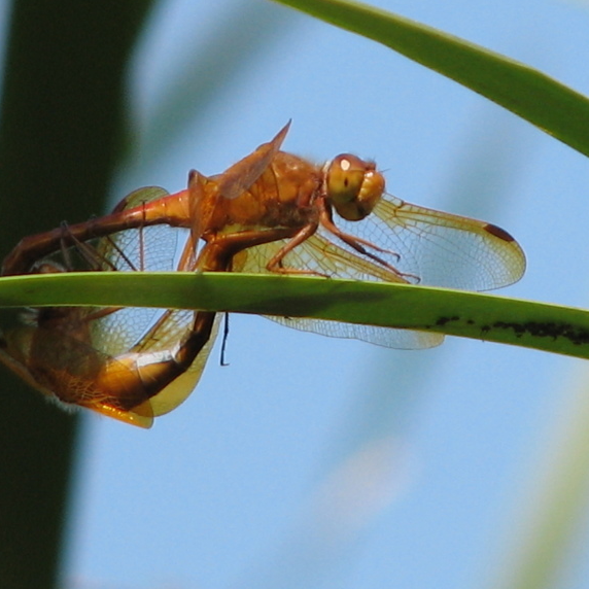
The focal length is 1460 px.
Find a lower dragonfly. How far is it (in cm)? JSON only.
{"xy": [108, 336], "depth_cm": 13.4}
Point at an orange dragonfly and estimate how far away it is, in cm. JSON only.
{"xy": [310, 233], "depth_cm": 14.1}
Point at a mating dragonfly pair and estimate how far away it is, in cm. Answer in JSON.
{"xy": [239, 241], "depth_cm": 14.0}
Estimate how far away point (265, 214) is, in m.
0.140
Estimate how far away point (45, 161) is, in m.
0.095
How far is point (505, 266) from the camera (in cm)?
14.4
